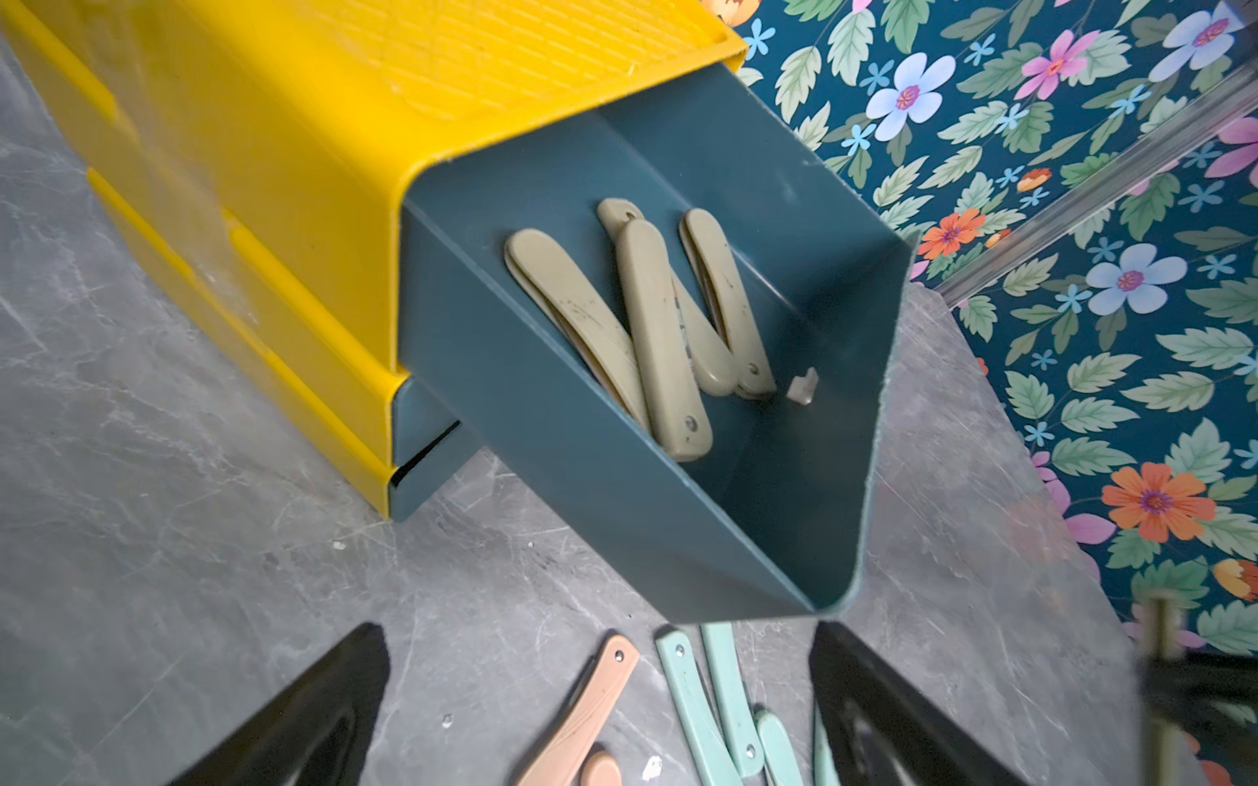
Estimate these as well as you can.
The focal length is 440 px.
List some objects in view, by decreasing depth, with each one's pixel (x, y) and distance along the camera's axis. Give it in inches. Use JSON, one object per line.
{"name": "white plastic piece", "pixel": [704, 242], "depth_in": 8.7}
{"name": "white plastic piece", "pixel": [715, 369], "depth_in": 7.3}
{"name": "white plastic piece", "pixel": [541, 267], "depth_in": 6.7}
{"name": "white plastic piece", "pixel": [801, 390], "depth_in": 6.6}
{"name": "white plastic piece", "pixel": [680, 423], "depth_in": 6.2}

